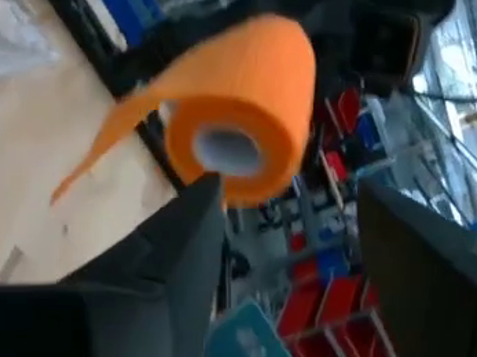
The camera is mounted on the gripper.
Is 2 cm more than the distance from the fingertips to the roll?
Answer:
No
